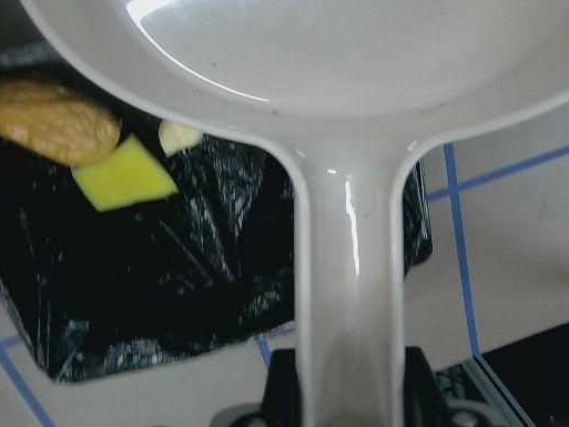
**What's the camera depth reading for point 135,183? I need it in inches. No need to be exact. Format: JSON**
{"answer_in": 16}

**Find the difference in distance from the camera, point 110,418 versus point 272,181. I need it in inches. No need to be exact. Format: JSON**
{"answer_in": 5}

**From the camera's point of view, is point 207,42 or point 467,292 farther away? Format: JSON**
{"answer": "point 467,292"}

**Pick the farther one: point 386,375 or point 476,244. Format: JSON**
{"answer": "point 476,244"}

